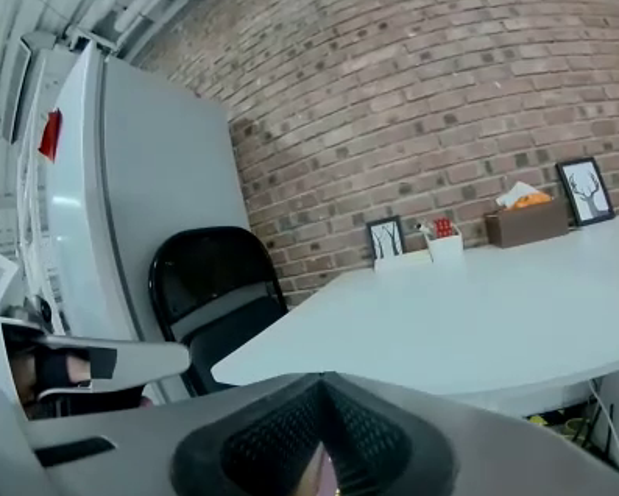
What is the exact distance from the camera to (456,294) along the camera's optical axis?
13.20 inches

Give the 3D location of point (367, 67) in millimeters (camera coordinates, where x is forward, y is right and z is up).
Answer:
(673, 185, 609)

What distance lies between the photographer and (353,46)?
67.8 centimetres

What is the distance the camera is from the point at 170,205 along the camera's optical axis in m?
0.57

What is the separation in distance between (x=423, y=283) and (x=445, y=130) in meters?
0.50

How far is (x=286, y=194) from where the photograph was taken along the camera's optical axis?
86.0 centimetres

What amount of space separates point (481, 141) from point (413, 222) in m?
0.32

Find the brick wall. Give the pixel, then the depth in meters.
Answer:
(452, 66), 0.560 meters

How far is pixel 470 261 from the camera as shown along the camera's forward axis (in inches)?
18.85

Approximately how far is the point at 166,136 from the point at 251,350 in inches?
24.36

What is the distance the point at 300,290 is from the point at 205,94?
1.02 metres

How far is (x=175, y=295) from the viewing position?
18.93 inches

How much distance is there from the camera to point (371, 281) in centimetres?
57.0

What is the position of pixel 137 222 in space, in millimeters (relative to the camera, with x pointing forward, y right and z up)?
(478, -393, 62)

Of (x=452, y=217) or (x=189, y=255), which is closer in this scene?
(x=189, y=255)

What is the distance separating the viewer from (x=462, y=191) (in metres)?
0.61

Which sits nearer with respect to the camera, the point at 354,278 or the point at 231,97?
the point at 354,278

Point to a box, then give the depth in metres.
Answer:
[526,222], 0.448 metres

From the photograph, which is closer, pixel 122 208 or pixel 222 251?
pixel 122 208
